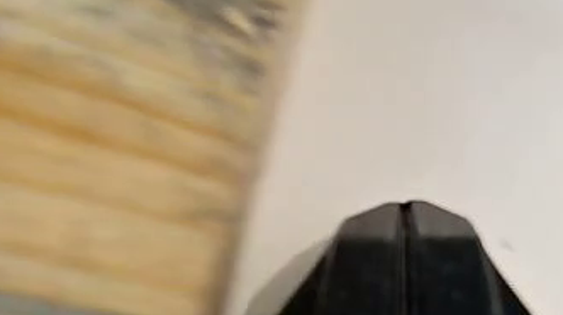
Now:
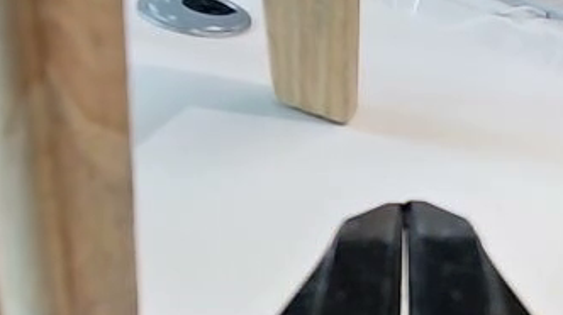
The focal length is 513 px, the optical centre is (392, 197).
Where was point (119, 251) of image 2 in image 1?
moved
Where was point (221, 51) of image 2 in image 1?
out of view
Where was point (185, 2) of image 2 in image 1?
out of view
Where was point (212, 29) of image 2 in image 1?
out of view
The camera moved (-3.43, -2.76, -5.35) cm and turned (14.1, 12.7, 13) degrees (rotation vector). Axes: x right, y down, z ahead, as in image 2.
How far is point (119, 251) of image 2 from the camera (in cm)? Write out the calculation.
Same point in image 1: it moved, so can't triangulate
Depth ≈ 7.5 cm
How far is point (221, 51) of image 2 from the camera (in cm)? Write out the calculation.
Same point in image 1: out of view, so can't triangulate
Depth ≈ 25.9 cm
